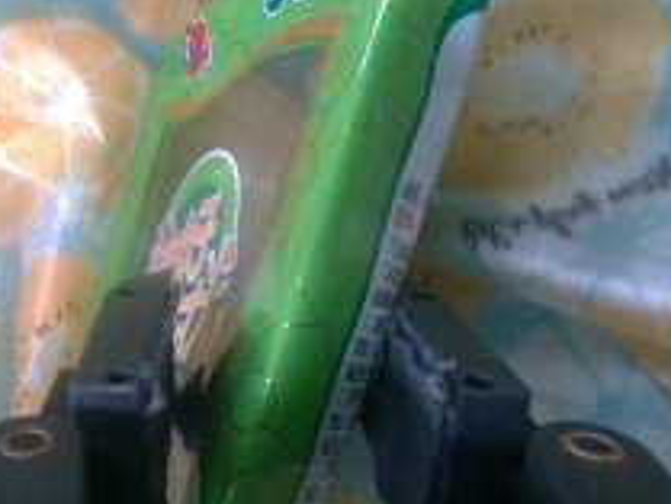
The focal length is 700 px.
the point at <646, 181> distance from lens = 0.114 metres.
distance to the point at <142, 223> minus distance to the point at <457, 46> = 0.049 metres.
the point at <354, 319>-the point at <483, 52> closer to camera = The point at <354, 319>.
